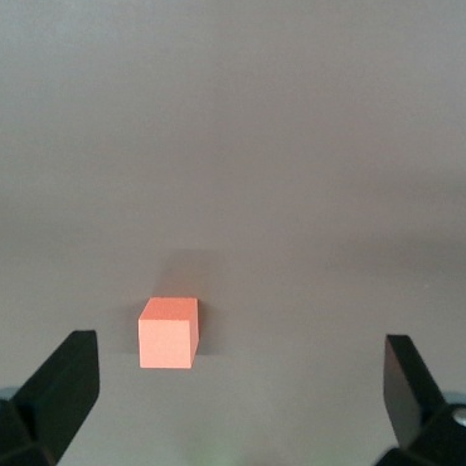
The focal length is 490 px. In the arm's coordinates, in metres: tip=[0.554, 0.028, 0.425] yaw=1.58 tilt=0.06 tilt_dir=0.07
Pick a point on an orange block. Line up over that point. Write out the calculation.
Orange block: at (169, 333)
Spot straight below the gripper: (263, 152)
Error right in the image ~ -0.112 m
Error up in the image ~ -0.204 m
Image right, in the arm's axes = (cos(yaw), sin(yaw)) = (cos(1.58), sin(1.58)) = (-0.009, 1.000)
Image up, in the arm's axes = (-sin(yaw), cos(yaw)) = (-1.000, -0.009)
Move = error right * image right + error up * image up = -0.112 * (-0.009, 1.000) + (-0.204) * (-1.000, -0.009) = (0.205, -0.110) m
Goal = tip + move = (0.554, 0.028) + (0.205, -0.110) = (0.759, -0.082) m
Length of the move = sqrt(0.205**2 + (-0.110)**2) = 0.233 m
Lined up before the move (within 0.02 m)? 0.233 >= 0.02, so no
